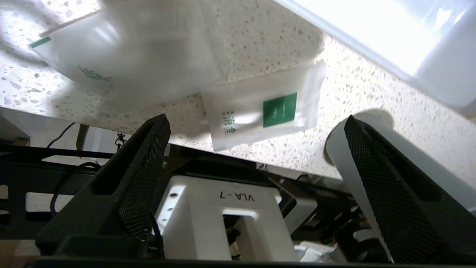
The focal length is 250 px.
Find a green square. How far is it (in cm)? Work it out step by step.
Pixel: (280, 106)
Edge pixels: (263, 114), (295, 106)
Span in the image = sqrt((295 - 263)^2 + (114 - 106)^2) = 33 px
Actual span ≈ 2.8 cm
Depth = focal length * actual span / span in the image = 250 * 2.8 / 33 = 21.2 cm
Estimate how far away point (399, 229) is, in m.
0.080
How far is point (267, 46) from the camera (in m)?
0.168
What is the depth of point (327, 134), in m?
0.240
